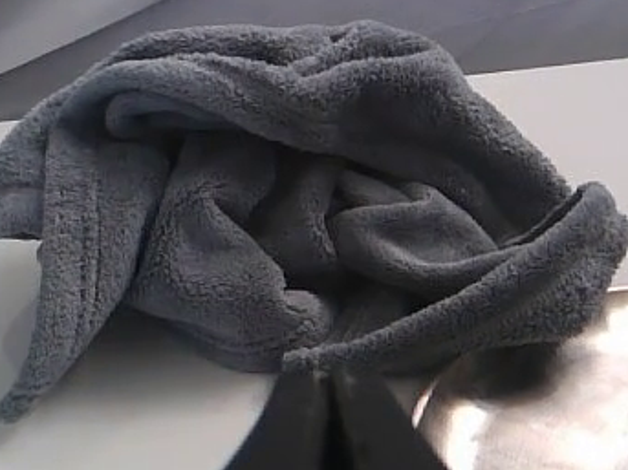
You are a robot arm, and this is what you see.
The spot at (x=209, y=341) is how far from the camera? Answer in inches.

about 17 inches

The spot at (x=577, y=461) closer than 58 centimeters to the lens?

yes

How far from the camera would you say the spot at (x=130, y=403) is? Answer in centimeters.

about 40 centimeters

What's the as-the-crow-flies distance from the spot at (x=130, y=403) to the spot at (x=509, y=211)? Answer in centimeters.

about 21 centimeters

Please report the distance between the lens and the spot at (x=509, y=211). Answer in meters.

about 0.47 meters

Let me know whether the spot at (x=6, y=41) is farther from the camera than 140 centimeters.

no

